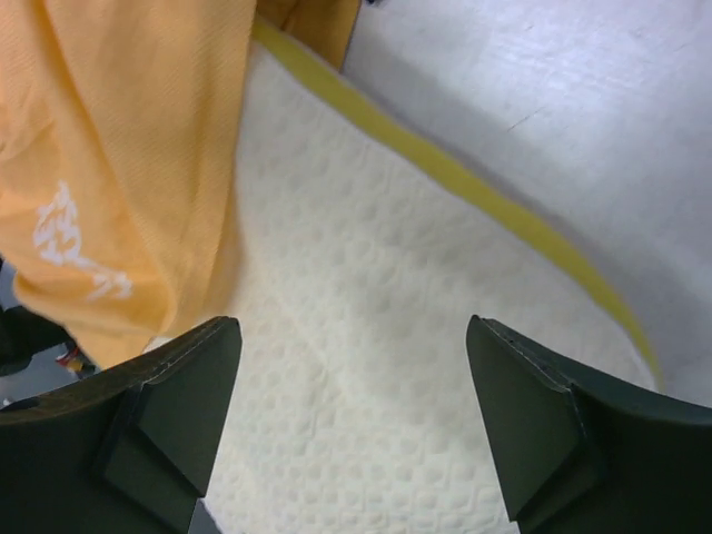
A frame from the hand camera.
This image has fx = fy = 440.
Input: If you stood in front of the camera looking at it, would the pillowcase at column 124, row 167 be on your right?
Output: yes
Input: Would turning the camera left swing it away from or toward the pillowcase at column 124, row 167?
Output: toward
